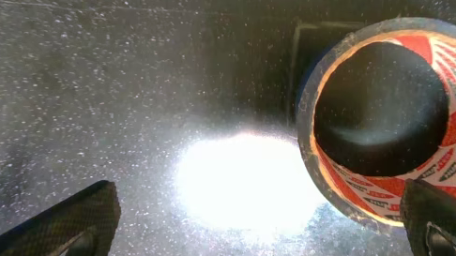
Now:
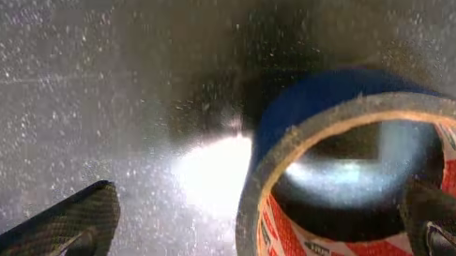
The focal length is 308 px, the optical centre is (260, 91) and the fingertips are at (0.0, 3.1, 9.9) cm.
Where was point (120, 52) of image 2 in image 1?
out of view
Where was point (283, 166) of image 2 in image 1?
[341, 60]
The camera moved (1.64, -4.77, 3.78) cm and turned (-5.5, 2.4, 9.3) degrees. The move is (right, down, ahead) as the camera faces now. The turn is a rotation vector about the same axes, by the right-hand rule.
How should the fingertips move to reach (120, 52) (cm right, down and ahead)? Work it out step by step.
Same point in image 1: out of view, so can't triangulate
Depth ≈ 12.9 cm
Right of the camera = (x - centre x) × depth / focal length = (120 - 260) × 12.9 / 308 = -5.9 cm
Down from the camera = (y - centre y) × depth / focal length = (52 - 91) × 12.9 / 308 = -1.6 cm
From the fingertips = (right, down, depth) - fingertips = (-5.9, -1.6, 12.9) - (0.0, 3.1, 9.9) = (-5.9, -4.7, 3.0) cm
Between the fingers? no
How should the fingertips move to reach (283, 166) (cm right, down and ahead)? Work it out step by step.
Same point in image 1: (341, 60)
Lens distortion: small
Without the rotation = (341, 60) rotated by (5.5, -2.4, -9.3) degrees = (320, 19)
Parallax in y = 19 - 166 = -147 px
Pixels from centre = 19 - 91 = -72 px
Depth = (focal length × move down - pixels from centre × move ahead) / parallax = (308 × (-4.77) - (-72) × 3.78) / (-147) = (-1469.16 - (-272.16)) / (-147) = -1197 / (-147) = 8.1 cm
Right of the camera = (x - centre x) × depth / focal length = (283 - 260) × 8.1 / 308 = 0.6 cm
Down from the camera = (y - centre y) × depth / focal length = (166 - 91) × 8.1 / 308 = 2.0 cm
From the fingertips = (right, down, depth) - fingertips = (0.6, 2.0, 8.1) - (0.0, 3.1, 9.9) = (0.6, -1.1, -1.8) cm
Between the fingers? maybe
